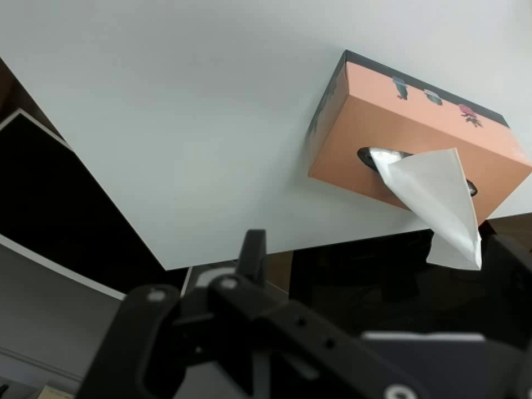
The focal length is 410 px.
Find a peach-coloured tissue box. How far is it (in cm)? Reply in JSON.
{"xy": [383, 110], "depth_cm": 42.4}
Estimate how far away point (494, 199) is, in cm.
49.4
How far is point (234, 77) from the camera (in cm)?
53.4
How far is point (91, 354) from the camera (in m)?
1.203
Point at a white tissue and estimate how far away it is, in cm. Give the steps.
Location: (423, 176)
Opposite edges: (414, 154), (450, 267)
Size in pixels = sqrt((450 - 414)**2 + (267 - 154)**2) = 119 px
Real size ~ 12.8 cm
Depth = focal length * real size / size in pixels = 410 * 12.8 / 119 = 44.1 cm
